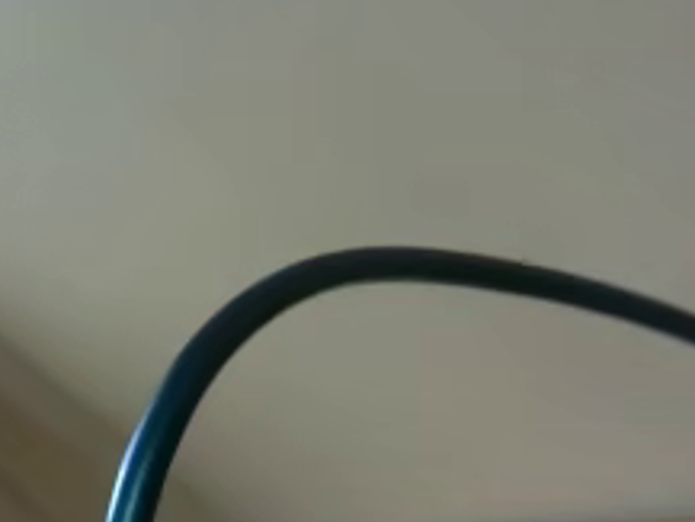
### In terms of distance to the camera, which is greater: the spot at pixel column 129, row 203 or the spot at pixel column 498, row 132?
The spot at pixel column 129, row 203

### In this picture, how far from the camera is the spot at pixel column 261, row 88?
56.8 cm

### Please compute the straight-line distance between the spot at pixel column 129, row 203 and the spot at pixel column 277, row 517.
42.7 cm

